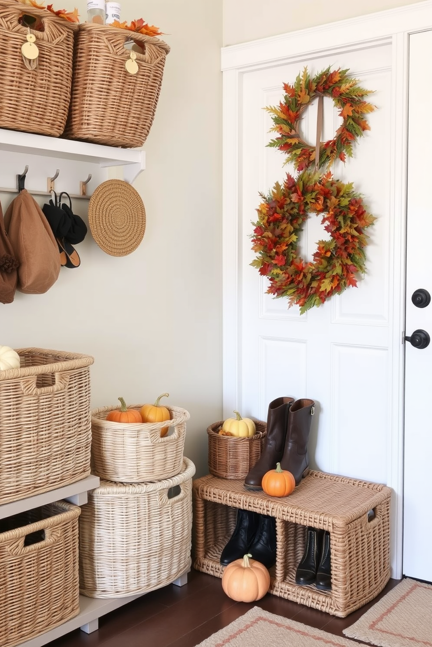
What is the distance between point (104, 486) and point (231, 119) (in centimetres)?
163

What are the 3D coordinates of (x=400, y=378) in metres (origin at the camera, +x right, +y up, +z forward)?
(0.68, -0.20, 2.46)

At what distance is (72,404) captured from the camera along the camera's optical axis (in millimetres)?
1926

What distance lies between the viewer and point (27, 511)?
2078 millimetres

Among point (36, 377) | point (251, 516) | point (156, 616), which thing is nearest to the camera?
point (36, 377)

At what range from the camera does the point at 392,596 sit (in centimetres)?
235

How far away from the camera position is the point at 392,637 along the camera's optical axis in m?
2.06

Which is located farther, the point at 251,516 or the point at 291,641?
the point at 251,516

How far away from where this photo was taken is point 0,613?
176 centimetres

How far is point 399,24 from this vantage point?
92.9 inches

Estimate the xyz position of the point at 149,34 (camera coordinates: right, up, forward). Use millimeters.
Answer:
(-204, 882, 2018)

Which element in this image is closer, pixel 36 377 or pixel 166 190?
pixel 36 377

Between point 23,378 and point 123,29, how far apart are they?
3.44ft

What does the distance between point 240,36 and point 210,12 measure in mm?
161

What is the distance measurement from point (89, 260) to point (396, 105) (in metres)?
1.24

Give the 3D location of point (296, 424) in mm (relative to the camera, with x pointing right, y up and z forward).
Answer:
(306, -386, 2521)

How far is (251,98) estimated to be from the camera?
2.83 meters

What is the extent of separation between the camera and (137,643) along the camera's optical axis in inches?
79.6

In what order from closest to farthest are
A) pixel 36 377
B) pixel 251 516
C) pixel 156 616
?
pixel 36 377 < pixel 156 616 < pixel 251 516

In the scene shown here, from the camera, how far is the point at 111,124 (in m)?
1.99

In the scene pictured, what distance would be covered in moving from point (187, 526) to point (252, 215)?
52.1 inches

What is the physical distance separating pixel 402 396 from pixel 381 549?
561 millimetres
